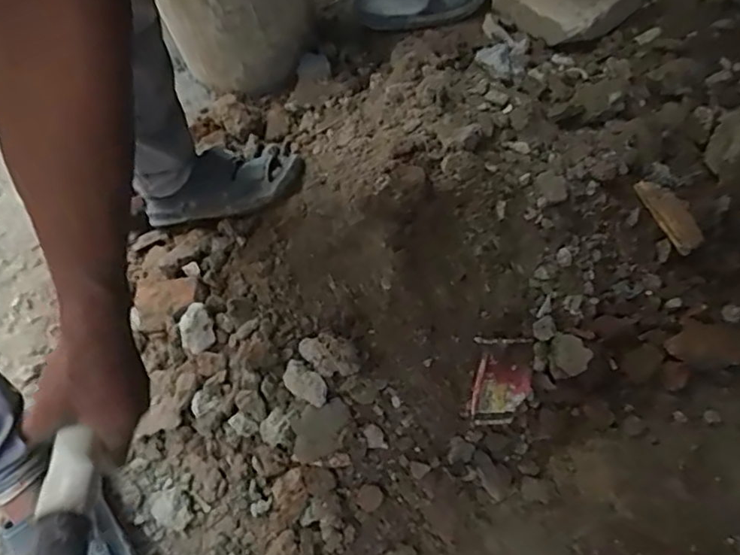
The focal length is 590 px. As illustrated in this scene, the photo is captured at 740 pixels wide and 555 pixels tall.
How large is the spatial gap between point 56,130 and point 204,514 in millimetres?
523

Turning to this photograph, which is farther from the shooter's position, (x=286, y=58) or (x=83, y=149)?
(x=286, y=58)

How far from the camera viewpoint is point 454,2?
1180 millimetres

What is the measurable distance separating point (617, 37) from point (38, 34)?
1.082m

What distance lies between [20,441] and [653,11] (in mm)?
1213

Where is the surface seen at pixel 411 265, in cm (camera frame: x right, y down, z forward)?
(5.0, -1.3, 69.4)

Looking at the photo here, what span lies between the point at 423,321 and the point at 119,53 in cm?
45.6

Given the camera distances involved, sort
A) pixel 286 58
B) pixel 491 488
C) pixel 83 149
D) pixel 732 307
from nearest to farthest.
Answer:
pixel 83 149 < pixel 491 488 < pixel 732 307 < pixel 286 58

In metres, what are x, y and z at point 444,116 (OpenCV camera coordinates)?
(0.096, -0.203, 0.763)

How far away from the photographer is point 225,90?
1.126 m

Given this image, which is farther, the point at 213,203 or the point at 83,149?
the point at 213,203

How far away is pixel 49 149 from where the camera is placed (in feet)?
1.122

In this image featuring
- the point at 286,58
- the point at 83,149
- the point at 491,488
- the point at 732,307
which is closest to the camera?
the point at 83,149

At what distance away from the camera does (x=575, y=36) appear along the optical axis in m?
1.098

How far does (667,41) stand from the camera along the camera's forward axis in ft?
3.658

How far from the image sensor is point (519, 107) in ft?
2.564

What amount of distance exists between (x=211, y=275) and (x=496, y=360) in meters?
0.393

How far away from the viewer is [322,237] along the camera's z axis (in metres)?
0.709

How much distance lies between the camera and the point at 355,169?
0.762 meters

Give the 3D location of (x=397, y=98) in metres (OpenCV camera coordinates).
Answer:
(0.039, -0.242, 0.823)

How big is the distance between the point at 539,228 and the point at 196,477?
52.8cm

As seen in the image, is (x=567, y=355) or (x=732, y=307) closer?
(x=567, y=355)

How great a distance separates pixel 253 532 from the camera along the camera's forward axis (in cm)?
70.2
